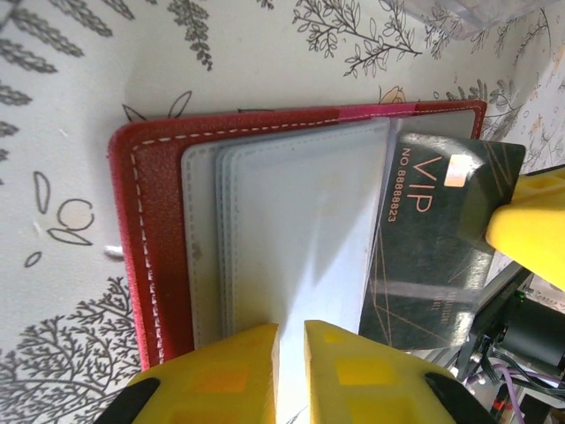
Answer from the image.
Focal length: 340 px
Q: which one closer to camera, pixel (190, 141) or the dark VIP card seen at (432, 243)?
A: Pixel (190, 141).
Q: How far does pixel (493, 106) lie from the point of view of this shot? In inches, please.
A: 7.0in.
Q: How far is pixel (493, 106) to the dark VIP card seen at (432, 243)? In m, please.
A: 0.101m.
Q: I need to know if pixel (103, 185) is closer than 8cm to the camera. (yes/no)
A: Yes.
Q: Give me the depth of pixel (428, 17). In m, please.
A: 0.111m.
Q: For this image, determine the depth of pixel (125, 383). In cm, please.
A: 7.9cm.
